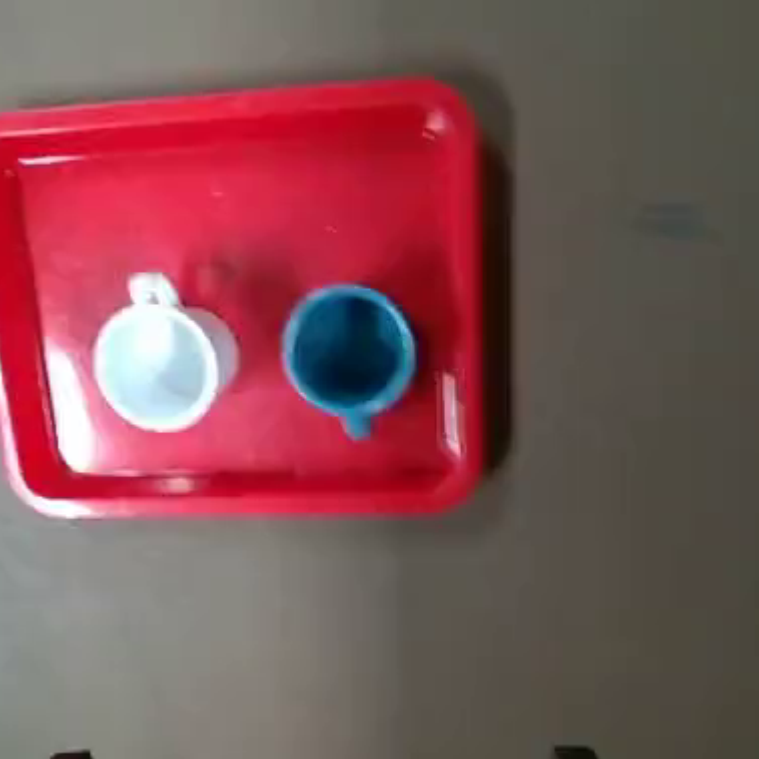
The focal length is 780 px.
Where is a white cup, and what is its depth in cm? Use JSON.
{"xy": [163, 351], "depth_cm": 50.1}
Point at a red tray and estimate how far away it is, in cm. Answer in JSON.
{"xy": [261, 199], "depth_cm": 49.3}
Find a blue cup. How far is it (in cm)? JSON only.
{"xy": [345, 341], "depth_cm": 50.7}
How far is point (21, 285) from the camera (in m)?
0.52
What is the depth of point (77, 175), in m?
0.50
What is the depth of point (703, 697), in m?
0.55
